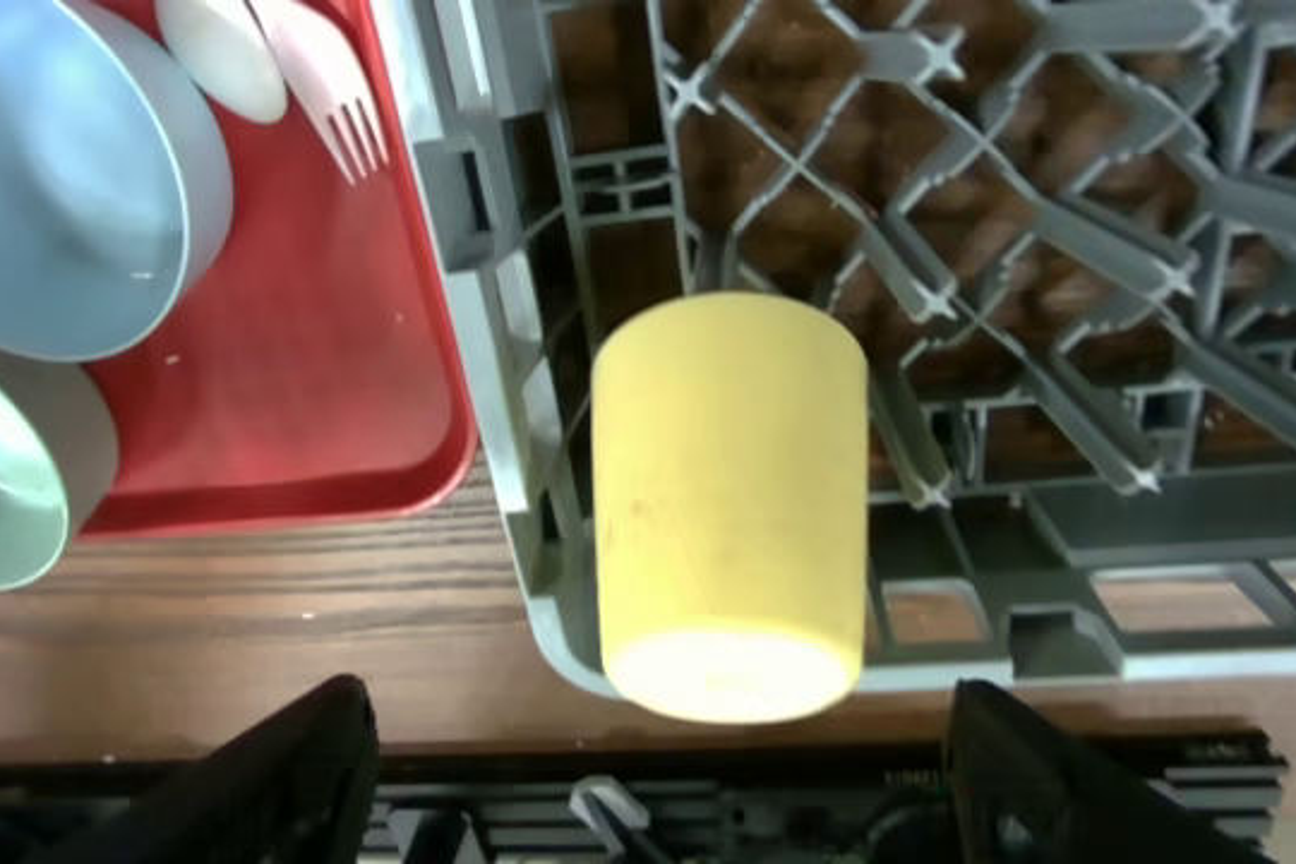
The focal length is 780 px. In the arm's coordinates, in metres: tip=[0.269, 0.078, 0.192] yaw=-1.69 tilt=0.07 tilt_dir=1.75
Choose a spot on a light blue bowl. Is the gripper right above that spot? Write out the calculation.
Light blue bowl: at (68, 193)
Where the gripper would land: (687, 418)
Gap right in the picture ~ -0.231 m
Gap up in the picture ~ 0.028 m
Picture right, in the arm's axes = (cos(yaw), sin(yaw)) = (cos(-1.69), sin(-1.69)) = (-0.119, -0.993)
Picture up, in the arm's axes = (-sin(yaw), cos(yaw)) = (0.993, -0.119)
Move = gap right * picture right + gap up * picture up = -0.231 * (-0.119, -0.993) + 0.028 * (0.993, -0.119) = (0.055, 0.226) m
Target = tip + move = (0.269, 0.078) + (0.055, 0.226) = (0.324, 0.304) m
Length of the move = sqrt(0.055**2 + 0.226**2) = 0.233 m
Lined up (within 0.02 m)? 0.233 >= 0.02, so no
